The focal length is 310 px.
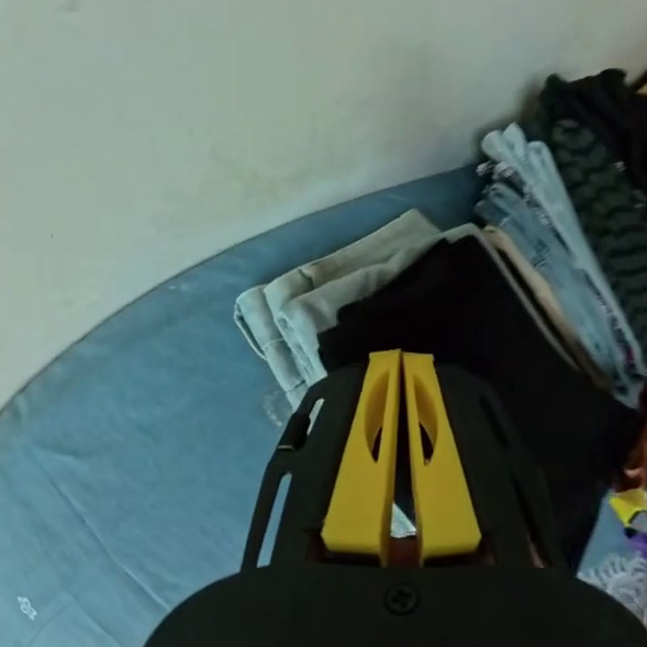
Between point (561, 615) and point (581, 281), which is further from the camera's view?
point (581, 281)

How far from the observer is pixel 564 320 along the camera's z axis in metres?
0.393

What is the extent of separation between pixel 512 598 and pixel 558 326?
50.5cm

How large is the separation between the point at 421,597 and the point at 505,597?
1.6cm

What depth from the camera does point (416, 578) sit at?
1.65 inches

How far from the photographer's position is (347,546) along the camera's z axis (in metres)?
0.056

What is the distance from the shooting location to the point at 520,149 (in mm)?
362

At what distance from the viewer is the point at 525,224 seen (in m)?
0.398

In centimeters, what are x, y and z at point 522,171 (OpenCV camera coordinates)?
(27.8, -24.0, 37.0)

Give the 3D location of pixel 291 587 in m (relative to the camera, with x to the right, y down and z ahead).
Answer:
(-0.009, 0.048, 0.045)

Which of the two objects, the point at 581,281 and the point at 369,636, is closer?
the point at 369,636

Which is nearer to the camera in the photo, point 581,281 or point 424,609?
point 424,609

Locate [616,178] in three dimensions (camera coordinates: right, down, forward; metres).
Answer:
(0.371, -0.220, 0.266)

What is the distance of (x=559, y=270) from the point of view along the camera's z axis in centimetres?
38.0

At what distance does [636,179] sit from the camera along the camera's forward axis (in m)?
0.245

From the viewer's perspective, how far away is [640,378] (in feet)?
1.099

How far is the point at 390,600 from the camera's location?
40 mm

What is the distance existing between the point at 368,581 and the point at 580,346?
1.758 ft

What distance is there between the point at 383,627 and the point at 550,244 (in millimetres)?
511
